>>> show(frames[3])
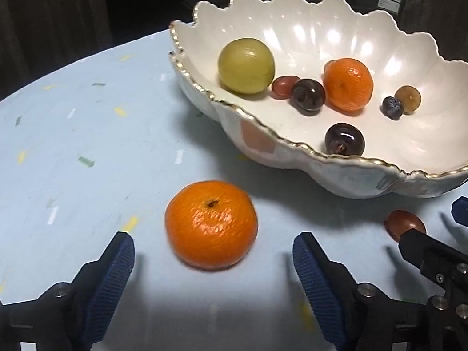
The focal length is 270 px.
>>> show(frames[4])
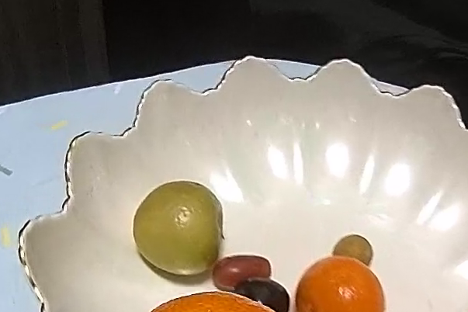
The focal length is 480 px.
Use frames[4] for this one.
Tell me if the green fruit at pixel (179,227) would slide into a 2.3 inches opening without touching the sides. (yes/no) Yes
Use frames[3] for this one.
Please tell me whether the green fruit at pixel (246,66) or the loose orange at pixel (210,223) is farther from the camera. The green fruit is more distant.
